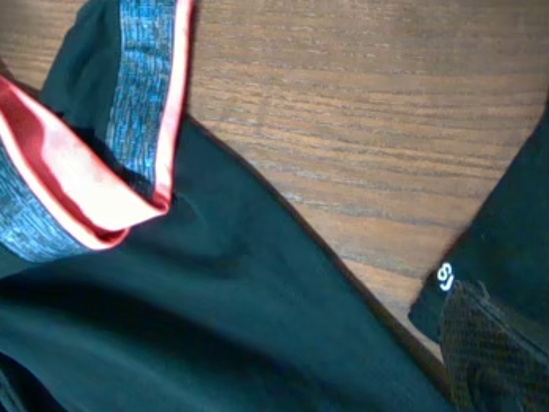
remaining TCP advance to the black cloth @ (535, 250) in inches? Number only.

5.5

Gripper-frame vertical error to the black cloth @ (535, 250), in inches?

3.6 down

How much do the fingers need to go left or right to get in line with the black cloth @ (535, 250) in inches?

6.5 right

